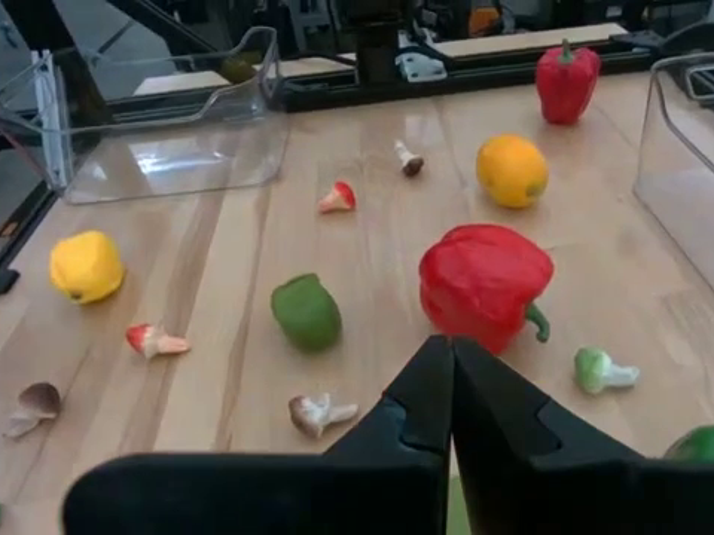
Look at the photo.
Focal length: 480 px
Operator: Between the tiny red-capped mushroom near <338, 201> and the yellow lemon near <510, 161>, which has the larger pixel column number, counting from the image's left edge: the tiny red-capped mushroom near <338, 201> or the yellow lemon near <510, 161>?
Options: the tiny red-capped mushroom | the yellow lemon
Robot: the yellow lemon
Operator: If this photo were rotated a quarter turn clockwise, would the tiny red-capped mushroom near <338, 201> end up below or above the yellow lemon near <510, 161>?
Options: above | below
Robot: above
Operator: After turning the picture upside down, would the tiny red-capped mushroom near <338, 201> end up nearer the top edge than the green pepper near <305, 309>?
Options: no | yes
Robot: no
Operator: Sweeping a ruler's edge bottom-to-top across the picture, which object does it meet first, the tiny red-capped mushroom near <338, 201> or the small mushroom near <314, 413>?
Options: the tiny red-capped mushroom | the small mushroom
Robot: the small mushroom
